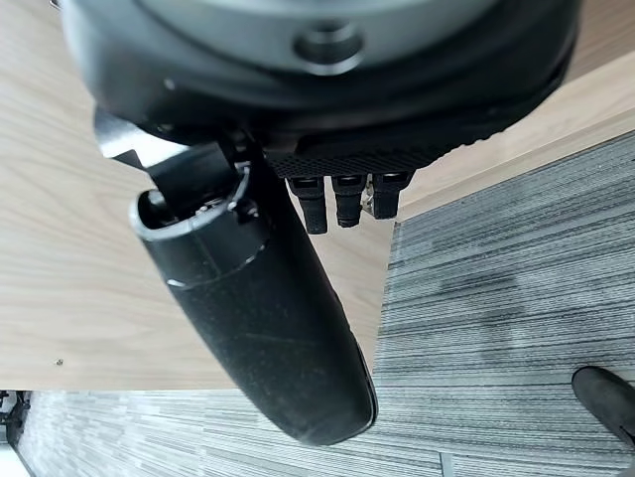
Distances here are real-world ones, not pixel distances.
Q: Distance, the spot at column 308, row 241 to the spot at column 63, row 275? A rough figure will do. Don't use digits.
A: thirty-eight centimetres
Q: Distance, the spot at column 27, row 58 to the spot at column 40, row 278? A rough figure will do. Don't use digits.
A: twenty-three centimetres
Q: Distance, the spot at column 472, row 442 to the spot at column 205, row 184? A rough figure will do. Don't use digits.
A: seventy-one centimetres
